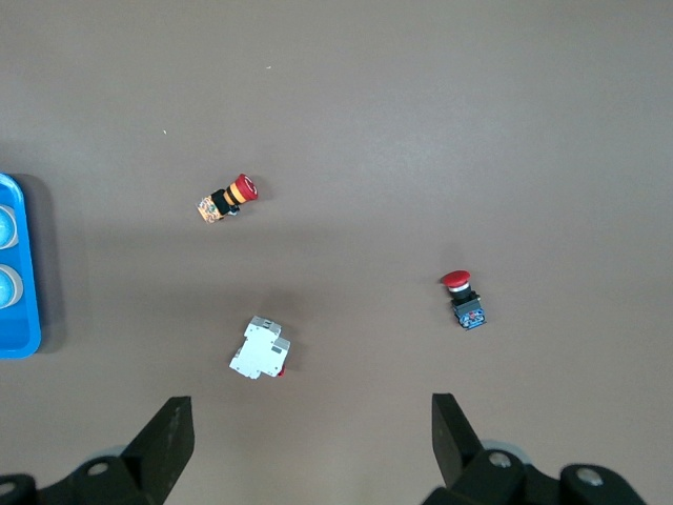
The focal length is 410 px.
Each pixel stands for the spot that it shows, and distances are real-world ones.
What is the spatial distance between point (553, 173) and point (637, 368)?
1.053ft

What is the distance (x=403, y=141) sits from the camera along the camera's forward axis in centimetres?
55.0

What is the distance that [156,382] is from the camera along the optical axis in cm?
61.4

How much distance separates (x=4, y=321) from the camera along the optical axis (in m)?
0.600

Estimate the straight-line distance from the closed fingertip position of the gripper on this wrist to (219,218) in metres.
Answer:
0.424

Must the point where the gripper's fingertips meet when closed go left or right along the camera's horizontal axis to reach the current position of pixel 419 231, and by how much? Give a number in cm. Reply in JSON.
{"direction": "right", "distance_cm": 12.3}

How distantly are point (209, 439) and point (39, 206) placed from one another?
42.4 cm

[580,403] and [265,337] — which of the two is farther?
[580,403]

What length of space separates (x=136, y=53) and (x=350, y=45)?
0.936ft

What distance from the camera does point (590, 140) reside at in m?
0.545

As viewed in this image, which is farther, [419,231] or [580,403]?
[580,403]

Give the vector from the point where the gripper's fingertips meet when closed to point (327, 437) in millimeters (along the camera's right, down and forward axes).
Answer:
(-7, 222, 460)

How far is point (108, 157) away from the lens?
560mm

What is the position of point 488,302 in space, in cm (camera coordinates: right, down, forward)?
(21.5, 7.0, 58.5)

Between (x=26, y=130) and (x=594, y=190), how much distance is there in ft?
2.583

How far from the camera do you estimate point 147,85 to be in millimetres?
543

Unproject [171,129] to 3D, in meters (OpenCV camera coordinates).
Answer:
(-0.228, -0.170, 0.552)

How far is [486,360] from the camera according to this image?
599mm

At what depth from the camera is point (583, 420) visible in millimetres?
612

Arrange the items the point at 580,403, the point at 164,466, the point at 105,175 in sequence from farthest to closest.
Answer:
the point at 580,403, the point at 105,175, the point at 164,466

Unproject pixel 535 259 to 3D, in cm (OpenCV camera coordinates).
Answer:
(27.8, 0.7, 57.3)

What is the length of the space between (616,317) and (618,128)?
0.265m

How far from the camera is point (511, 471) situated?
0.327 ft

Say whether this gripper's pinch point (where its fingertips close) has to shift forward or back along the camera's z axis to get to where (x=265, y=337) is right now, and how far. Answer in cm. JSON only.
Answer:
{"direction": "forward", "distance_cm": 40.0}

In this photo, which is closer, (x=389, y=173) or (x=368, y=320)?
(x=389, y=173)

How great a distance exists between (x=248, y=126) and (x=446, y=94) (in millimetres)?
268

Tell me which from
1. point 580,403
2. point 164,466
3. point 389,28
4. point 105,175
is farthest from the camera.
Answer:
point 580,403
